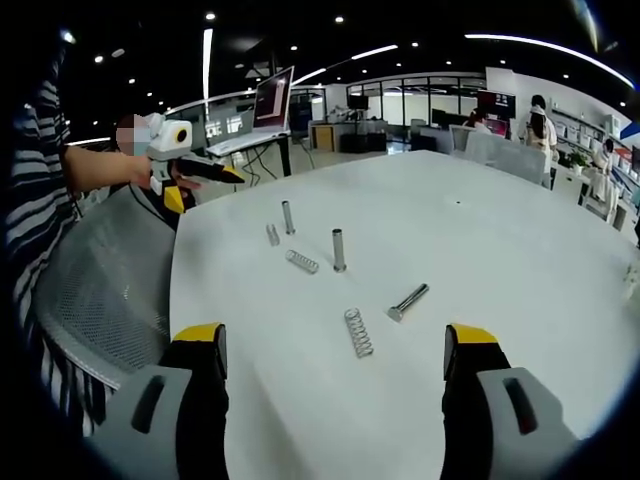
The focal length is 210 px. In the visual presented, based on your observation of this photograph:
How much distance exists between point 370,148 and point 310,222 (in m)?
5.175

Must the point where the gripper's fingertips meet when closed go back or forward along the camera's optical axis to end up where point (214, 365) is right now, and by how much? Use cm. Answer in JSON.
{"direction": "back", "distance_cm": 5.8}

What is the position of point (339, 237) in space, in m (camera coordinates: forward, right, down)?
(0.245, 0.014, 0.000)

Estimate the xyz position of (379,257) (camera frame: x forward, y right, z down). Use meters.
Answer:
(0.286, 0.072, 0.028)

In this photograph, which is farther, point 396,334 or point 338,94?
point 338,94

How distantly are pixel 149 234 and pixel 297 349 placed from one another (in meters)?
0.385

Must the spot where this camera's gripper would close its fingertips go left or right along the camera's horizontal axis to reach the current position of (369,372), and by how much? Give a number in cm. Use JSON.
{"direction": "right", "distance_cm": 3.2}

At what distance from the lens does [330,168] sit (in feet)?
2.417

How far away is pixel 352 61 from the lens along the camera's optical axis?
14.539ft

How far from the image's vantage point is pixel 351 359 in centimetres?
16.5

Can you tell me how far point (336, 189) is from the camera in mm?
536

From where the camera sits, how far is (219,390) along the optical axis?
0.060m

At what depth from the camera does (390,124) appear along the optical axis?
197.33 inches

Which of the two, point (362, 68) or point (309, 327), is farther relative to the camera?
point (362, 68)

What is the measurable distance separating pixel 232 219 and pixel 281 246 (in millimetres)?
184

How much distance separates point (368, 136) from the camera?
4804mm

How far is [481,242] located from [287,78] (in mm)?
733

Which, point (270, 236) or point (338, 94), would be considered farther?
point (338, 94)

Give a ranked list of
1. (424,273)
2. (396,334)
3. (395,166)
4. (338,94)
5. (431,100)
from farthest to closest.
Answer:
(338,94) → (431,100) → (395,166) → (424,273) → (396,334)

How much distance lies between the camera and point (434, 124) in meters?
4.194

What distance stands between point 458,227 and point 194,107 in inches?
246.24

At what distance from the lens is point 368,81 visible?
15.501 feet

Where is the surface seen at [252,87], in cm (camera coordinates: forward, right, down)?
(436.1, -199.8, -399.0)

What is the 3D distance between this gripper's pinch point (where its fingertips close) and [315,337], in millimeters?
74

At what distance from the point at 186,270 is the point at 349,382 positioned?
0.300 meters

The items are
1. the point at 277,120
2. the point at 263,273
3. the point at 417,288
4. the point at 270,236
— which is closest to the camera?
the point at 417,288

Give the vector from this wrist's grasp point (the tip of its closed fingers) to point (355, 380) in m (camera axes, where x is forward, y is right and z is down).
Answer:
(0.021, 0.019, 0.058)
